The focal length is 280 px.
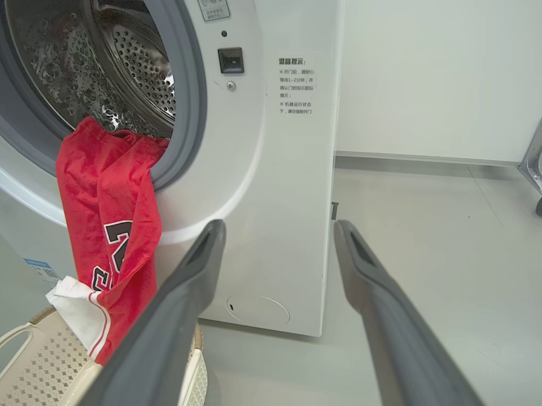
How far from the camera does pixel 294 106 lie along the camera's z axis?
0.747ft

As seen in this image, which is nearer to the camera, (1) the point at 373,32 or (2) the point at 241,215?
(2) the point at 241,215

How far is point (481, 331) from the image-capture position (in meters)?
0.484

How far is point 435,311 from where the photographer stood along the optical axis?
51.9 centimetres

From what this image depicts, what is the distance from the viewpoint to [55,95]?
40.8cm

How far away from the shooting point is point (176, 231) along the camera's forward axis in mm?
372

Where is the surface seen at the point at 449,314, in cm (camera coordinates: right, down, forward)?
(33.0, 20.7, 51.3)

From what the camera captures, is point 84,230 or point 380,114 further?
point 380,114

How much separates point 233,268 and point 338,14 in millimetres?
307

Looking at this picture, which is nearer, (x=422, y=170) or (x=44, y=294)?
(x=44, y=294)

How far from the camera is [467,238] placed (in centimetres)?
66.2

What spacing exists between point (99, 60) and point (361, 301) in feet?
2.258

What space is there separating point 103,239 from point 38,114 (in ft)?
0.642

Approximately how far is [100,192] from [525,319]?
28.82 inches

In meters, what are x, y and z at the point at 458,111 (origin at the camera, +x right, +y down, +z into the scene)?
(0.500, -0.244, 0.736)

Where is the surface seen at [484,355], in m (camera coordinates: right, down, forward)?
(0.353, 0.253, 0.451)

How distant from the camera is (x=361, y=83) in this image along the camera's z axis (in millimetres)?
743

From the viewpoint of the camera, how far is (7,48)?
1.080 ft

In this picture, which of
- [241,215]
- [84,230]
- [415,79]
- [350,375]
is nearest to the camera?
[241,215]

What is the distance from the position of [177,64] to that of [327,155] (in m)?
0.153

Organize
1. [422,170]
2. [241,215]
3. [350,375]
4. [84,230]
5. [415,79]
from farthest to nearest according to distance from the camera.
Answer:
[422,170] > [415,79] > [350,375] > [84,230] > [241,215]

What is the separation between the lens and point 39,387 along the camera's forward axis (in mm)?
386

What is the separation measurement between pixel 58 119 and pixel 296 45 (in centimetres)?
38.3
